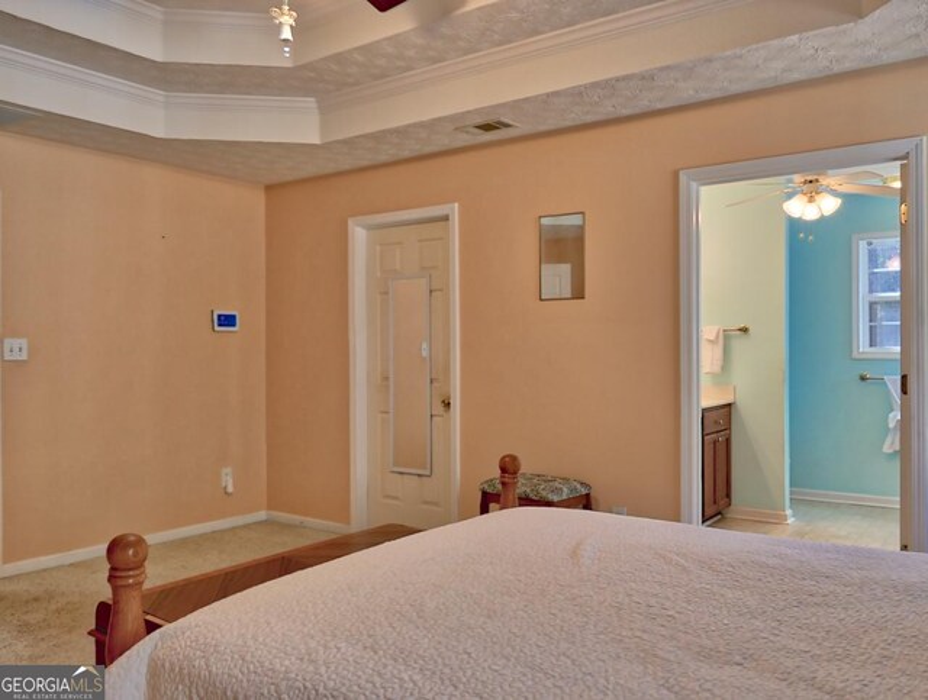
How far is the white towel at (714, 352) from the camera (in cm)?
548.0
